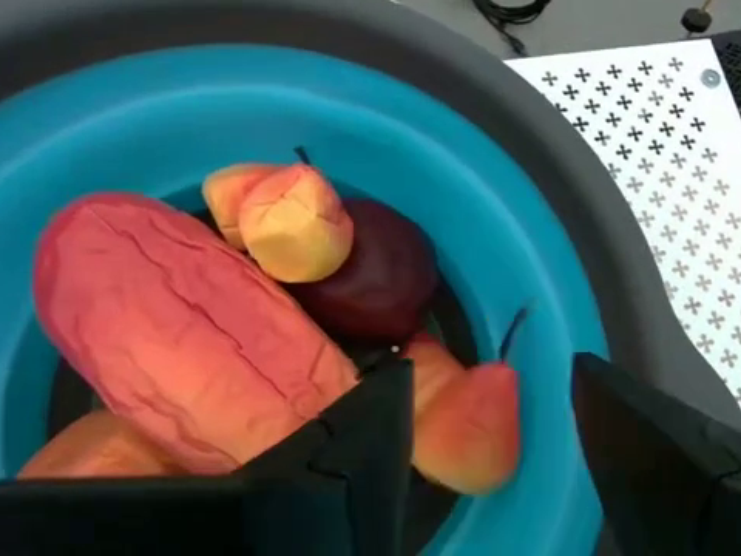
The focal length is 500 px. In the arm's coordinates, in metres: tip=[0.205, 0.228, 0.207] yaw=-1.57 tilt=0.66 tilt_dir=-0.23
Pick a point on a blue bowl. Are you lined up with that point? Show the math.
Blue bowl: pixel (136, 94)
Going straight down, the gripper lands at: (466, 380)
Gap right in the picture: about -0.091 m
Gap up in the picture: about 0.075 m
Picture right, in the arm's axes = (cos(yaw), sin(yaw)) = (cos(-1.57), sin(-1.57)) = (0.001, -1.000)
Picture up, in the arm's axes = (-sin(yaw), cos(yaw)) = (1.000, 0.001)
Move = gap right * picture right + gap up * picture up = -0.091 * (0.001, -1.000) + 0.075 * (1.000, 0.001) = (0.075, 0.091) m
New position = tip + move = (0.205, 0.228) + (0.075, 0.091) = (0.280, 0.319) m
Distance to move = sqrt(0.075^2 + 0.091^2) = 0.118 m
Lined up (within 0.02 m)? 0.118 >= 0.02, so no
